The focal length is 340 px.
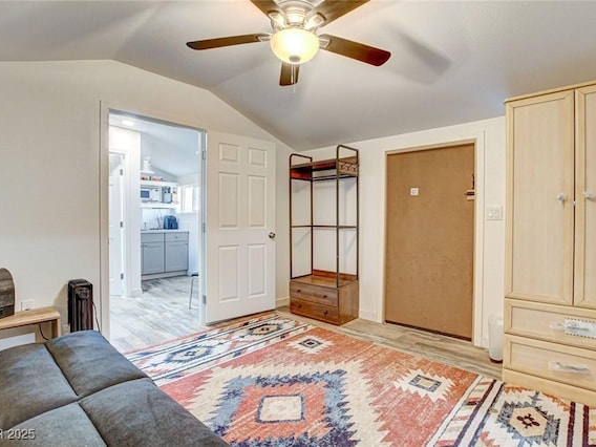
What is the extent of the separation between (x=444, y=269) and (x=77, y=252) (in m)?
3.30

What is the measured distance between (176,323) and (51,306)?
49.7 inches

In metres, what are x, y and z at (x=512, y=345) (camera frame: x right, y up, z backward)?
(1.49, -0.85, -2.27)

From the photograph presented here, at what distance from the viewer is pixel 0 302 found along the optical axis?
235 centimetres

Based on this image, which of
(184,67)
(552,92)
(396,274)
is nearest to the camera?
(552,92)

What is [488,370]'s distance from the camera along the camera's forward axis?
8.18ft

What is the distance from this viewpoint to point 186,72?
3.15 meters

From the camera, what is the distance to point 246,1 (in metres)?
2.04

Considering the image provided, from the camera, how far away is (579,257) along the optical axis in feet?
6.62

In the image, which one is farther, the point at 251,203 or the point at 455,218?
the point at 251,203

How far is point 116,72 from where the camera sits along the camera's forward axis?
9.76 ft

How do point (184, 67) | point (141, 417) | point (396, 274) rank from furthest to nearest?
point (396, 274), point (184, 67), point (141, 417)

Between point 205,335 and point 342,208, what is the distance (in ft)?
6.86

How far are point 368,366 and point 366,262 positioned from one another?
4.77 feet

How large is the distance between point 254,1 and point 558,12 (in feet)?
5.57

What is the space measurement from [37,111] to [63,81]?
0.32 meters

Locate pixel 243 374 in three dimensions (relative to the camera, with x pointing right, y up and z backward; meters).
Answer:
(-0.39, -1.10, -2.46)

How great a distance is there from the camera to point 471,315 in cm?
309

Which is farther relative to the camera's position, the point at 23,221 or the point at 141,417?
the point at 23,221

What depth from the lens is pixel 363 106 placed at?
3.19m

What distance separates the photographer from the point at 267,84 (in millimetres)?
3185

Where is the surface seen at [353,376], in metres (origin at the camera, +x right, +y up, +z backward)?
(0.40, -1.11, -2.42)
